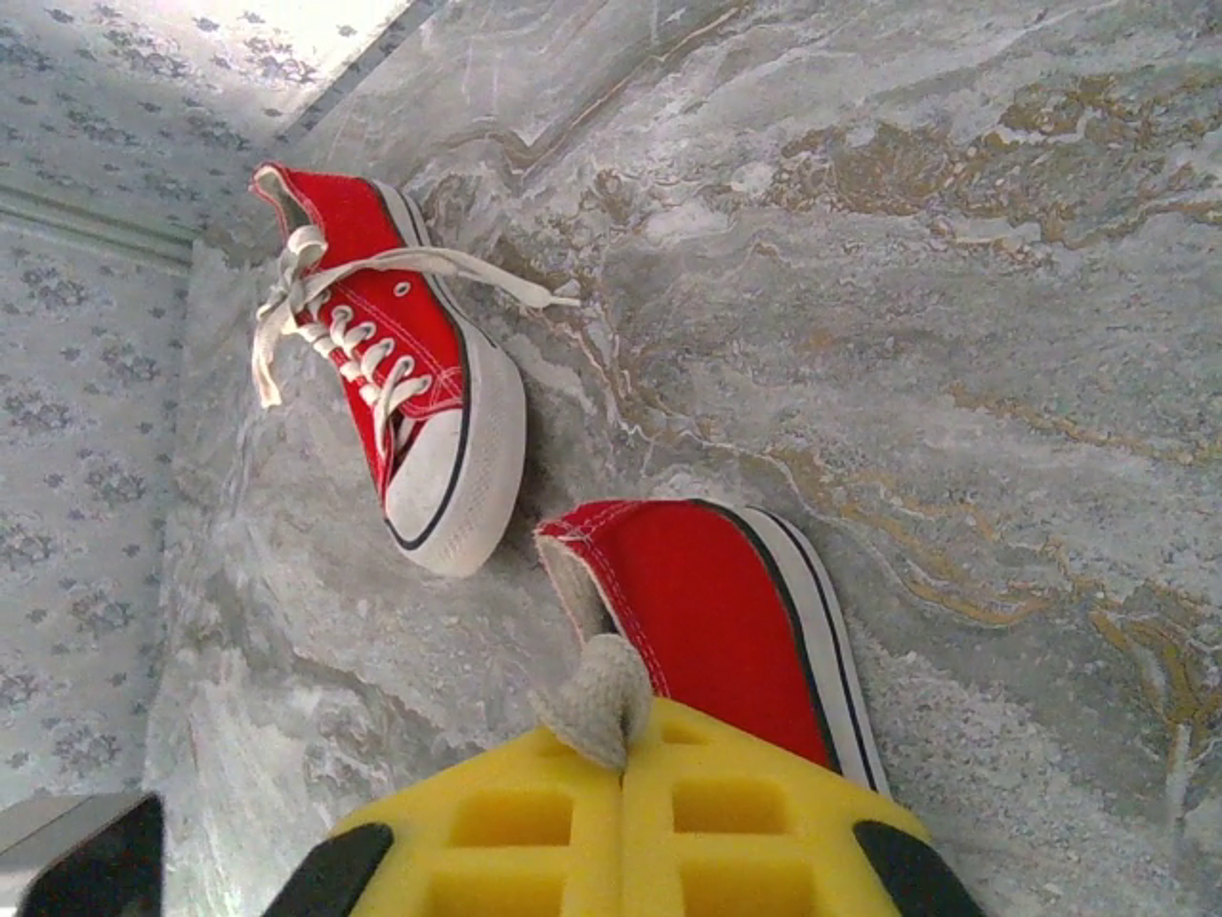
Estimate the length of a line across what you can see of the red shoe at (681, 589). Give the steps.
Real size: about 9.5 cm
Endpoints: (541, 526), (854, 667)
Apparent size = sqrt((854 - 541)^2 + (667 - 526)^2) = 343 px
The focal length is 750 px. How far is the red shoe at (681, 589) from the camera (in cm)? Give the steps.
Depth = focal length * real size / apparent size = 750 * 9.5 / 343 = 20.8 cm
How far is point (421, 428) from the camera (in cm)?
31.2
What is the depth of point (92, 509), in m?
0.668
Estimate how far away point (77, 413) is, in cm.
66.9
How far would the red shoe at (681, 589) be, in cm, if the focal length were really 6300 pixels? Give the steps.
Depth = focal length * real size / apparent size = 6300 * 9.5 / 343 = 174.5 cm
